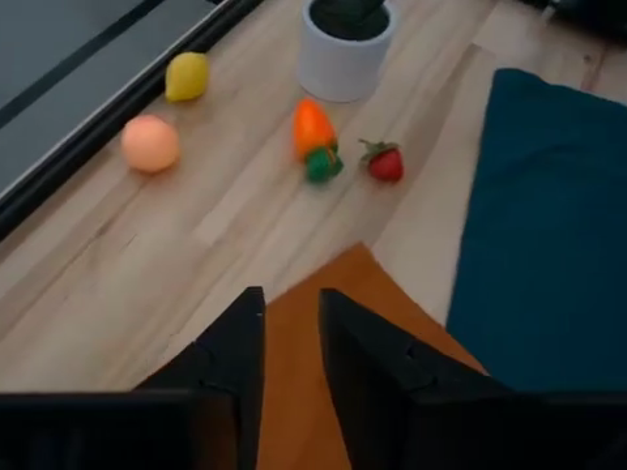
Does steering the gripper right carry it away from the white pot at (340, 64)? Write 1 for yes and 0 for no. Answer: 0
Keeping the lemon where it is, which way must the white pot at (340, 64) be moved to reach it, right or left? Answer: left
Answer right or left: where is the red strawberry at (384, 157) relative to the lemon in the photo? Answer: right
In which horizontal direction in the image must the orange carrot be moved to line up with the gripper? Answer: left
